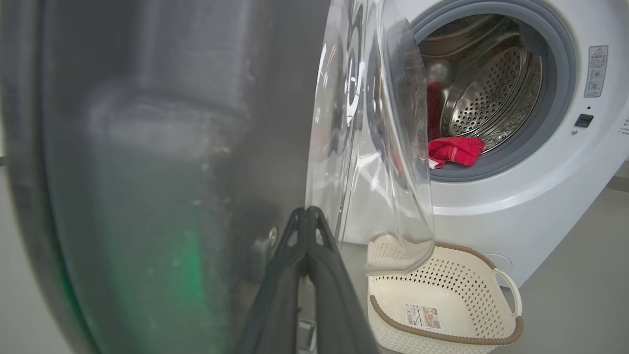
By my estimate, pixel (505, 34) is fifty-six centimetres from the camera.
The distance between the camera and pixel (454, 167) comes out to fifty centimetres.
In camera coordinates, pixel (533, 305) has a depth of fifty-seven centimetres.
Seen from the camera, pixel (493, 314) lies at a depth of forty-eight centimetres.
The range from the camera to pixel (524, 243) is fifty centimetres.
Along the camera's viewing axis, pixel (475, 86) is sixty-five centimetres out.
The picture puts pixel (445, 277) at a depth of fifty-eight centimetres.
